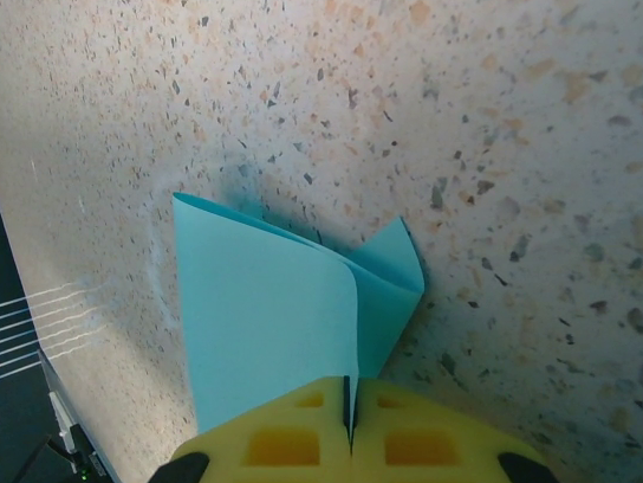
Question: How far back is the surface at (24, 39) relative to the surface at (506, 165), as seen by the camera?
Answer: approx. 21.0 cm

